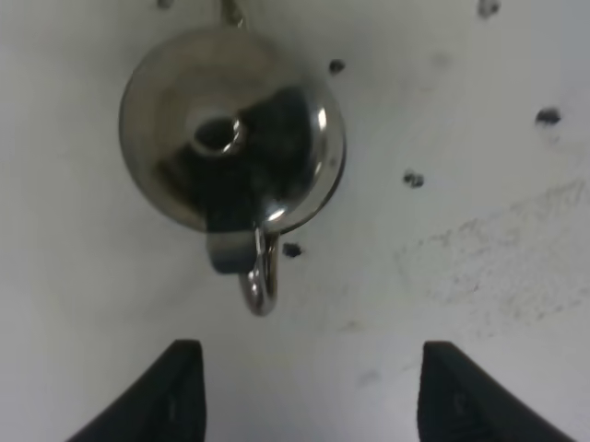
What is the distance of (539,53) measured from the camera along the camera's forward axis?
0.914 ft

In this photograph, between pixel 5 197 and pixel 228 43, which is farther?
pixel 5 197

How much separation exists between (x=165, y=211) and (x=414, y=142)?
139mm

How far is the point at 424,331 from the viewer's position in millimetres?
290

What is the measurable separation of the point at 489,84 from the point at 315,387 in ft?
0.585

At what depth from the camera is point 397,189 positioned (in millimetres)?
285

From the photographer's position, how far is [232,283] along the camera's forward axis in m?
0.292

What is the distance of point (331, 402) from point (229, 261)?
0.445ft

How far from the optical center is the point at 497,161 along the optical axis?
283mm

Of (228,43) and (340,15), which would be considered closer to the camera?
(228,43)

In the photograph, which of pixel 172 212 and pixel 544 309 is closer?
pixel 172 212

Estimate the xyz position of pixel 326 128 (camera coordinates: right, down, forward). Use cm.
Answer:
(1.0, -3.5, 20.4)

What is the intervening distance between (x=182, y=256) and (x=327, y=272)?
76 mm

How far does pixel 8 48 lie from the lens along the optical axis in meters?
0.284

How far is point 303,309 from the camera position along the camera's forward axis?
0.956 ft

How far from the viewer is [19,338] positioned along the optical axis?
0.972 ft

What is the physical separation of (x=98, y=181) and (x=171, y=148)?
4.47 inches

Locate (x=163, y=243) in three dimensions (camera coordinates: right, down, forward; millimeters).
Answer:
(-71, 10, 290)

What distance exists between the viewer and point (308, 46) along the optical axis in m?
0.280

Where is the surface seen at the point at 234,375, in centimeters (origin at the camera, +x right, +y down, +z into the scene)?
(-3.5, 7.9, 29.5)

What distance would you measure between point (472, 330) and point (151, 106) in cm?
19.5
